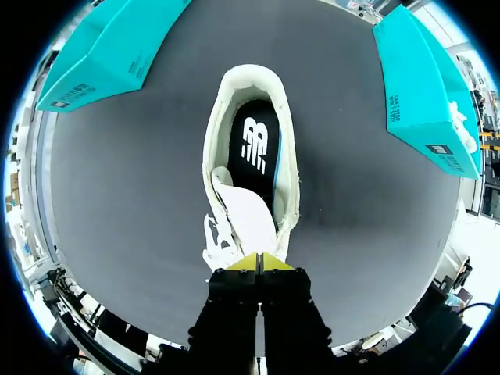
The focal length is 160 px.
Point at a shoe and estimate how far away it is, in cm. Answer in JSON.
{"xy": [248, 167], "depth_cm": 17.3}
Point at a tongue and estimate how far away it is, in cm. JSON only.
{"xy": [248, 214], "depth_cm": 12.3}
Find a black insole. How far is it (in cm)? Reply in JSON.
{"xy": [254, 141], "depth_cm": 16.5}
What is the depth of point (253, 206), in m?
0.121
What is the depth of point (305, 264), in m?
0.244
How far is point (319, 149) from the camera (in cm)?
21.3
